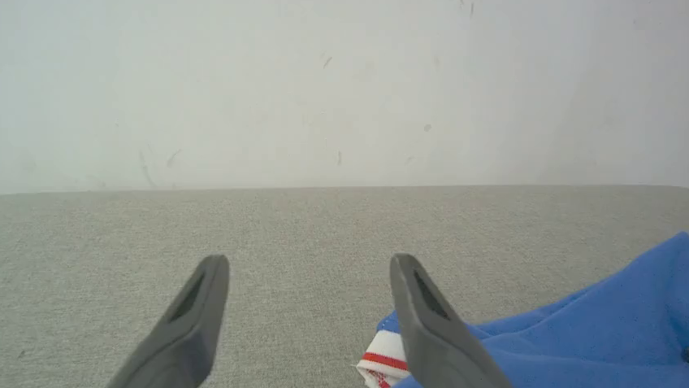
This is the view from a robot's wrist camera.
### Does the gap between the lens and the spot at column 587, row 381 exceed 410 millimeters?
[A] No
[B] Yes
A

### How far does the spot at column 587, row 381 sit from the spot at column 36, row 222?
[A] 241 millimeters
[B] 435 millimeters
B

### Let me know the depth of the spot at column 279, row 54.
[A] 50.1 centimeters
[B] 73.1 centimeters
A

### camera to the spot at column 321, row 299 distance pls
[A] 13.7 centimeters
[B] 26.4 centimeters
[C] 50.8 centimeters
B

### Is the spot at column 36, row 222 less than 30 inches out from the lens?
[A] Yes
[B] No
A

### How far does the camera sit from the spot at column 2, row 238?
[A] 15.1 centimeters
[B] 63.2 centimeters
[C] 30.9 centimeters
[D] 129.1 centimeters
C

